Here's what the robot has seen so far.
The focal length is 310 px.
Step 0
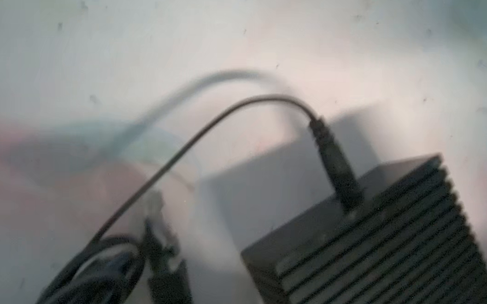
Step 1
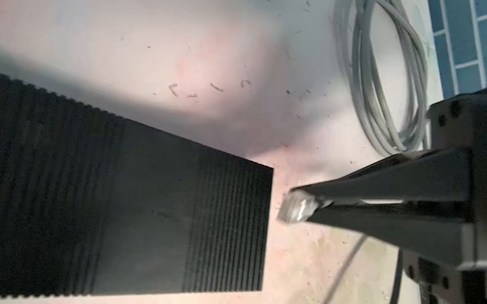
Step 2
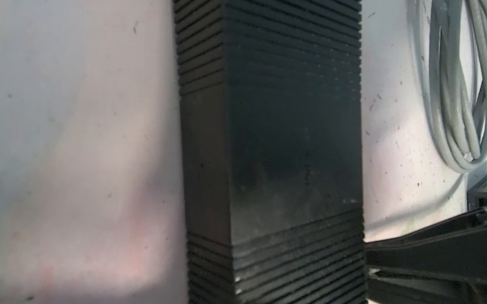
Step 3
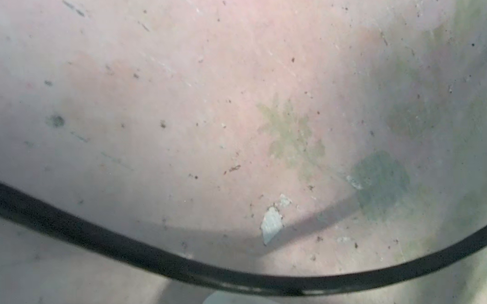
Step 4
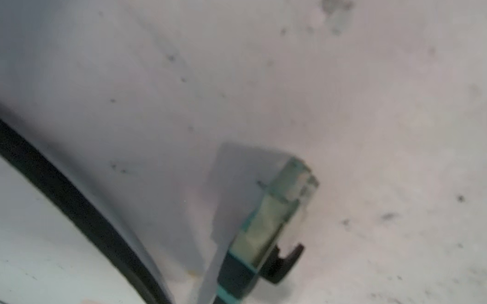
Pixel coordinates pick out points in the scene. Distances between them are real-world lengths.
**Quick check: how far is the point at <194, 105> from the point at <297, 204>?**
approx 3.0 cm

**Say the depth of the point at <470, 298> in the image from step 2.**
11.6 cm or so.

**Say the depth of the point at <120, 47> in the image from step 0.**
About 10.7 cm.

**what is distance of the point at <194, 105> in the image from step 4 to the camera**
The depth is 6.3 cm.

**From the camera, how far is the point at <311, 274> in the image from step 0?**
Looks like 7.9 cm.

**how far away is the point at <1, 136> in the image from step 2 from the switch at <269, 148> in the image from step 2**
Best guess: 6.6 cm.

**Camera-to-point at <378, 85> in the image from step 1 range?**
The camera is 32.4 cm from the point at <378, 85> in the image from step 1.

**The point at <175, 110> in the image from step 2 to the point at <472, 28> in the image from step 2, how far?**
Roughly 37.2 cm in a straight line.

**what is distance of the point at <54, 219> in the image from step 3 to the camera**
It's roughly 7.9 cm from the lens.

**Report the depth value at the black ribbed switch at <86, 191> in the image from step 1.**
Estimated at 11.7 cm.

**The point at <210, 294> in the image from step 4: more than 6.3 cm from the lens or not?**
Yep.

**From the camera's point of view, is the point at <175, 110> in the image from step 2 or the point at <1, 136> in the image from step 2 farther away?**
It would be the point at <175, 110> in the image from step 2.

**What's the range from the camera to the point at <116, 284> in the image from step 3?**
Somewhere near 8.8 cm.

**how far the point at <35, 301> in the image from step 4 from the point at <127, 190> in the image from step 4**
They're about 14.0 cm apart.

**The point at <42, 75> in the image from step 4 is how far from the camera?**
6.8 cm or so.

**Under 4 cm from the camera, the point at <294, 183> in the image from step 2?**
Nope.

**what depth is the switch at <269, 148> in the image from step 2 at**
9.4 cm, roughly.

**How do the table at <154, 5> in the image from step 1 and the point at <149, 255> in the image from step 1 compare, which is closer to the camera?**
It looks like the point at <149, 255> in the image from step 1 is nearer.

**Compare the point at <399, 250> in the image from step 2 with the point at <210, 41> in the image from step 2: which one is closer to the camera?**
The point at <210, 41> in the image from step 2 is closer.

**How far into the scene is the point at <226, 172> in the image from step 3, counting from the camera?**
Somewhere near 10.3 cm.

